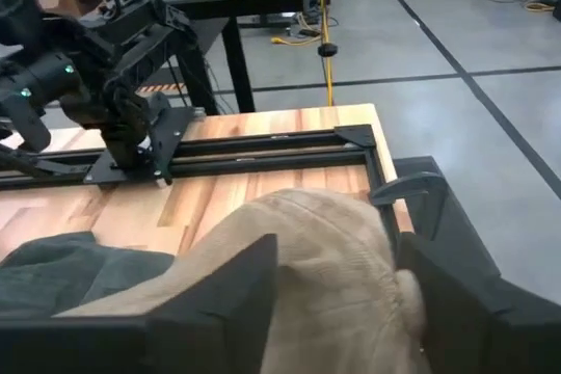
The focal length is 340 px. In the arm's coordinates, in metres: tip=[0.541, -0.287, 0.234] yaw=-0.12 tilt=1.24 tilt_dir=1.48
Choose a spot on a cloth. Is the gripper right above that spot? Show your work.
Cloth: at (60, 271)
Going straight down, the gripper lands: below the image
Gap right in the image ≈ -0.266 m
Gap up in the image ≈ 0.128 m
Image right, in the arm's axes = (cos(yaw), sin(yaw)) = (cos(-0.12), sin(-0.12)) = (0.993, -0.120)
Image up, in the arm's axes = (-sin(yaw), cos(yaw)) = (0.120, 0.993)
Move = gap right × image right + gap up × image up = -0.266 × (0.993, -0.120) + 0.128 × (0.120, 0.993) = (-0.249, 0.159) m
Goal = tip + move = (0.541, -0.287) + (-0.249, 0.159) = (0.292, -0.128) m
Distance to move = √((-0.249)² + 0.159²) = 0.295 m
Lined up (within 0.02 m)? 0.295 ≥ 0.02, so no
